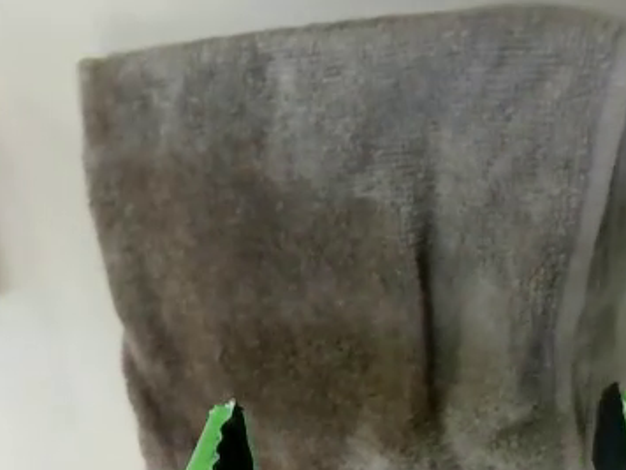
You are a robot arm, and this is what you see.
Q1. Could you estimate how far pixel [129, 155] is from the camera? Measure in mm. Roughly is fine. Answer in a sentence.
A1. It's about 184 millimeters away.

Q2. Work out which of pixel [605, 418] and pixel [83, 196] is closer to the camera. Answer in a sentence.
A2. It's pixel [605, 418].

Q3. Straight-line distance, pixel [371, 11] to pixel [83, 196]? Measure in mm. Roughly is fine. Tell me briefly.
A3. Roughly 121 millimeters.

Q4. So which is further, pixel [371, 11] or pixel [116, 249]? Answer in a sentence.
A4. The farther one is pixel [116, 249].

